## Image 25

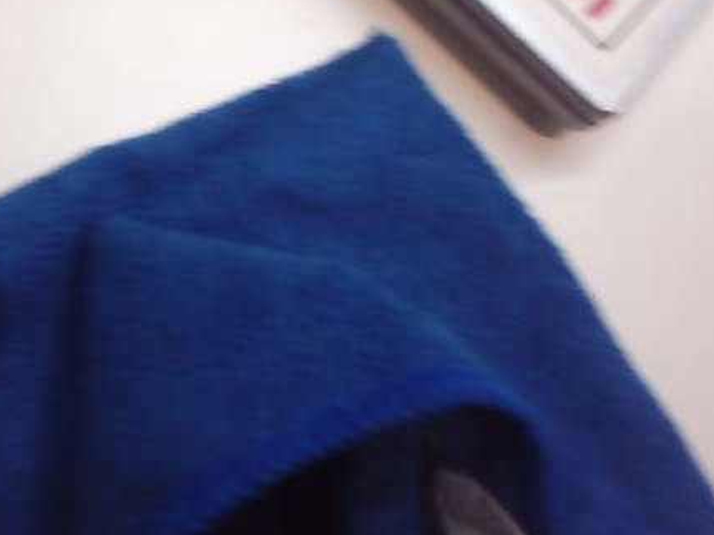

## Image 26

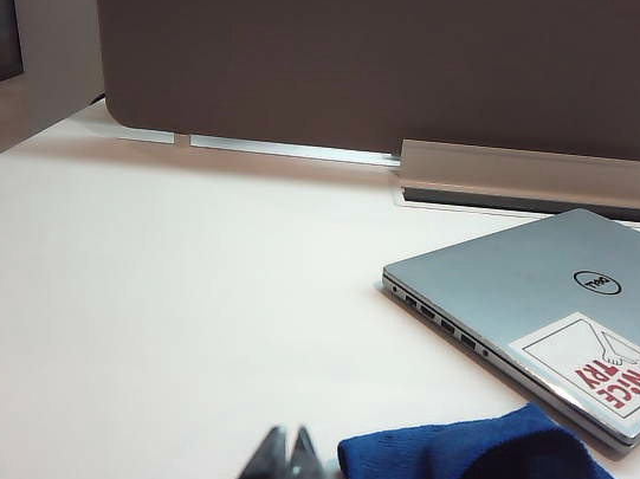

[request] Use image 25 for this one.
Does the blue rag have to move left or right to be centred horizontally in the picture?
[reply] Right
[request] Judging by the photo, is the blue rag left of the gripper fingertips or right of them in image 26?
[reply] Right
